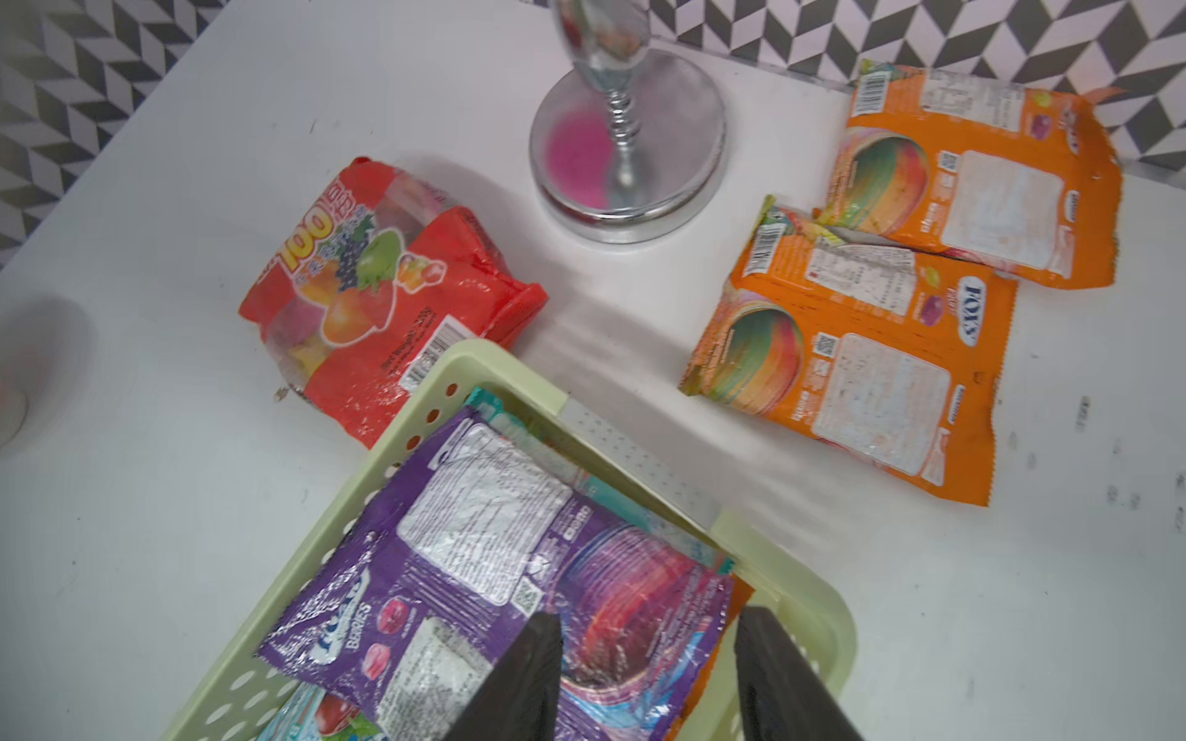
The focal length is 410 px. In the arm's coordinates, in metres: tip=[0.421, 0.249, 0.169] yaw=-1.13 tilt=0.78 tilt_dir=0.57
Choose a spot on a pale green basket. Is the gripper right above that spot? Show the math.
Pale green basket: at (241, 693)
Spot straight below the gripper: (647, 575)
Offset right in the image ≈ -0.201 m
Offset up in the image ≈ -0.056 m
Image right, in the arm's axes = (cos(yaw), sin(yaw)) = (cos(-1.13), sin(-1.13)) = (0.427, -0.904)
Image up, in the arm's axes = (-sin(yaw), cos(yaw)) = (0.904, 0.427)
Move = offset right × image right + offset up × image up = -0.201 × (0.427, -0.904) + (-0.056) × (0.904, 0.427) = (-0.136, 0.158) m
Target = tip + move = (0.421, 0.249) + (-0.136, 0.158) = (0.285, 0.407) m
Distance to move = √((-0.136)² + 0.158²) = 0.208 m
Lined up (within 0.02 m)? 0.208 ≥ 0.02, so no
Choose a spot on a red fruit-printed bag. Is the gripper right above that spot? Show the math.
Red fruit-printed bag: at (385, 281)
Spot straight below the gripper: (647, 575)
Offset right in the image ≈ -0.167 m
Offset up in the image ≈ 0.155 m
Image right, in the arm's axes = (cos(yaw), sin(yaw)) = (cos(-1.13), sin(-1.13)) = (0.427, -0.904)
Image up, in the arm's axes = (-sin(yaw), cos(yaw)) = (0.904, 0.427)
Move = offset right × image right + offset up × image up = -0.167 × (0.427, -0.904) + 0.155 × (0.904, 0.427) = (0.069, 0.217) m
Target = tip + move = (0.421, 0.249) + (0.069, 0.217) = (0.490, 0.466) m
Distance to move = √(0.069² + 0.217²) = 0.228 m
Lined up (within 0.02 m)? 0.228 ≥ 0.02, so no
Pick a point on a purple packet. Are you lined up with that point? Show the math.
Purple packet: at (475, 544)
Spot straight below the gripper: (647, 575)
Offset right in the image ≈ -0.078 m
Offset up in the image ≈ 0.010 m
Image right, in the arm's axes = (cos(yaw), sin(yaw)) = (cos(-1.13), sin(-1.13)) = (0.427, -0.904)
Image up, in the arm's axes = (-sin(yaw), cos(yaw)) = (0.904, 0.427)
Move = offset right × image right + offset up × image up = -0.078 × (0.427, -0.904) + 0.010 × (0.904, 0.427) = (-0.024, 0.075) m
Target = tip + move = (0.421, 0.249) + (-0.024, 0.075) = (0.397, 0.324) m
Distance to move = √((-0.024)² + 0.075²) = 0.079 m
Lined up (within 0.02 m)? 0.079 ≥ 0.02, so no
